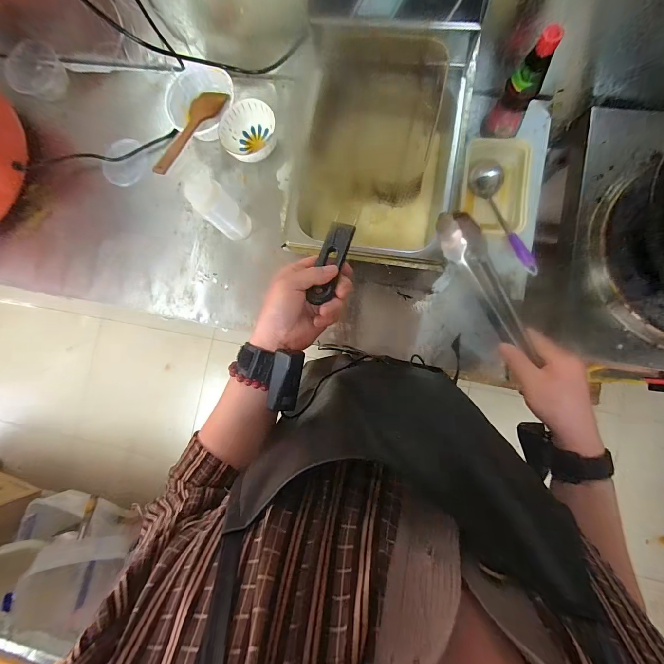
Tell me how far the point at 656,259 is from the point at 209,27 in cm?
101.7

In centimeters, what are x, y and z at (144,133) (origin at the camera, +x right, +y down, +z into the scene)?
(-54.2, -57.4, 90.9)

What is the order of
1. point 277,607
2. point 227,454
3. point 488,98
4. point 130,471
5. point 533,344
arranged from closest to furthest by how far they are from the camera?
point 277,607 < point 227,454 < point 533,344 < point 488,98 < point 130,471

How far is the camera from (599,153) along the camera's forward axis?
0.654 metres

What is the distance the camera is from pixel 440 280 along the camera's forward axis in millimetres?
658

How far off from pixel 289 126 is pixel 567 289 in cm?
74.3

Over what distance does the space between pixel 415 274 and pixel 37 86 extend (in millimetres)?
1094

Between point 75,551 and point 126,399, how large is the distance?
66.3cm

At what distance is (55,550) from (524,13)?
82.24 inches

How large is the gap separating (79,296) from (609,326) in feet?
3.833

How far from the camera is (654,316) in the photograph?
59.0cm

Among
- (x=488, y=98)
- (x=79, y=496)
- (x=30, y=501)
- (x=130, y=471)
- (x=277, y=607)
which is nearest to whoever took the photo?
(x=277, y=607)

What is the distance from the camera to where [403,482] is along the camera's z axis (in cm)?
23.4

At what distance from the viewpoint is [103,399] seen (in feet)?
5.260

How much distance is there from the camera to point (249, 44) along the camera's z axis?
71.8cm

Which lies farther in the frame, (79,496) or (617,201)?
(79,496)

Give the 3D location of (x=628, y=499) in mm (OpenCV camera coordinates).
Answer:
(1367, 774, 1449)

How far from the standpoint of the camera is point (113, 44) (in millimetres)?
756

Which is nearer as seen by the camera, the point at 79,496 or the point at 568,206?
the point at 568,206

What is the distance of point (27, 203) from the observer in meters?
0.832

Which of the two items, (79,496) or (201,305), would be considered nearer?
(201,305)

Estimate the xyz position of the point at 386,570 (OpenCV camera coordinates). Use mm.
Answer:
(29, 129, 170)

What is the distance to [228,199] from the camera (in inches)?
23.94
